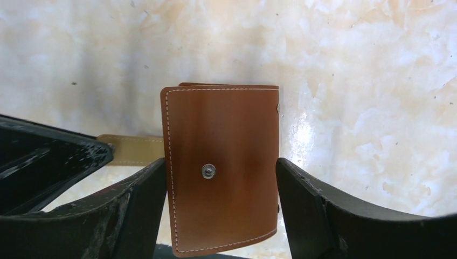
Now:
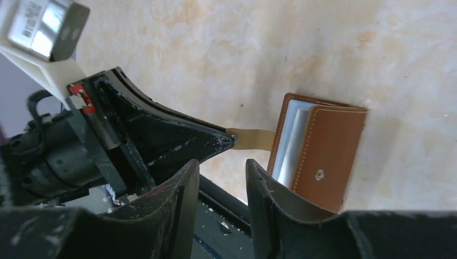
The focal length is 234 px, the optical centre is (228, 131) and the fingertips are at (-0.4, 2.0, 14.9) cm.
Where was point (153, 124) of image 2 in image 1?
out of view
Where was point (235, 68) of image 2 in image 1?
[48, 25]
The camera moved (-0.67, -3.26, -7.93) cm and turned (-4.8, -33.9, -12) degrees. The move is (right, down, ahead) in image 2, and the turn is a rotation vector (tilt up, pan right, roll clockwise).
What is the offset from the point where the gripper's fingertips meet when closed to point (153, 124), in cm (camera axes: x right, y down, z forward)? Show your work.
Match in image 1: out of view, so can't triangulate
Estimated depth ≈ 18.8 cm
Right of the camera = (x − centre x) × depth ÷ focal length = (153 − 228) × 18.8 ÷ 234 = -6.0 cm
Down from the camera = (y − centre y) × depth ÷ focal length = (124 − 131) × 18.8 ÷ 234 = -0.6 cm
From the fingertips = (right, down, depth) − fingertips = (-6.0, -0.6, 18.8) − (-0.4, 2.0, 14.9) = (-5.6, -2.6, 3.9) cm
Would closing now pinch that exact spot? no
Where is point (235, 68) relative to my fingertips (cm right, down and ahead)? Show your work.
Match in image 1: (48, 25)
Lens distortion: small
Corrected for the turn = (48, 25) rotated by (4.8, 33.9, 12) degrees = (231, 7)
Disparity in y = 7 − 68 = -61 px
Pixels from centre = 7 − 131 = -124 px
Depth = (focal length × move down − pixels from centre × move ahead) ÷ disparity = (234 × (-3.26) − (-124) × (-7.93)) ÷ (-61) = (-762.84 − 983.32) ÷ (-61) = -1746.16 ÷ (-61) = 28.6 cm
Right of the camera = (x − centre x) × depth ÷ focal length = (235 − 228) × 28.6 ÷ 234 = 0.9 cm
Down from the camera = (y − centre y) × depth ÷ focal length = (68 − 131) × 28.6 ÷ 234 = -7.7 cm
From the fingertips = (right, down, depth) − fingertips = (0.9, -7.7, 28.6) − (-0.4, 2.0, 14.9) = (1.3, -9.7, 13.7) cm
Would closing now pinch that exact spot? no
